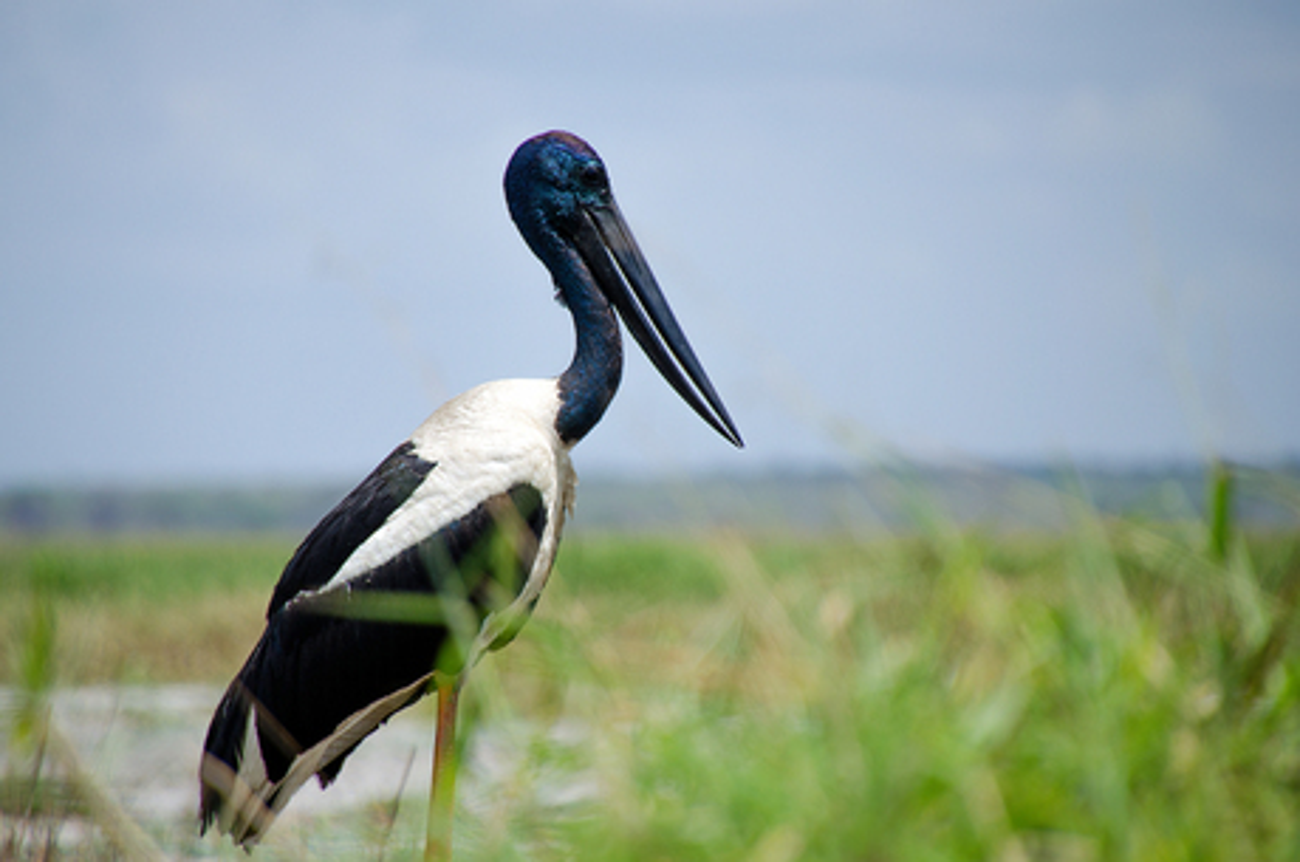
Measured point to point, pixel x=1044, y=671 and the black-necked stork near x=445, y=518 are 0.80 m apart.
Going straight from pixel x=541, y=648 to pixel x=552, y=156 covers 0.96 m.
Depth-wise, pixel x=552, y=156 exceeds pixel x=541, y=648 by 0.84 m.
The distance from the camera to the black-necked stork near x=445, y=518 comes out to 1.78 m.
